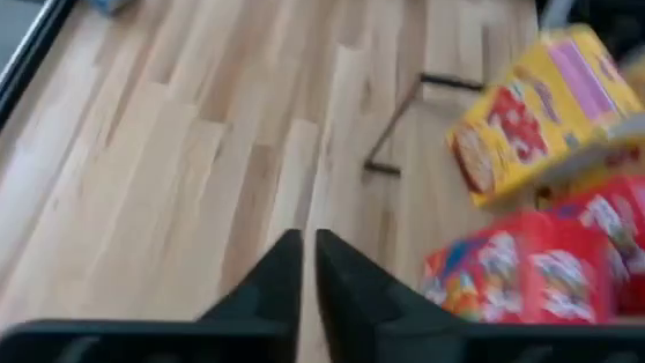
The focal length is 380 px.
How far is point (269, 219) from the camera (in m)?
0.459
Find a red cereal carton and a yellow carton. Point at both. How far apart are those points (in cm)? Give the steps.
Red cereal carton: pixel (607, 208), depth ≈ 20.6 cm
Yellow carton: pixel (548, 120), depth ≈ 23.5 cm
Difference across the image ≈ 5.5 cm
Depth difference = 23.5 − 20.6 = 2.9 cm
Total distance = √(difference across the image² + depth difference²) = √(5.5² + 2.9²) = 6.2 cm
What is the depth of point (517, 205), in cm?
31.8
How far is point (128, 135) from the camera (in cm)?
49.1
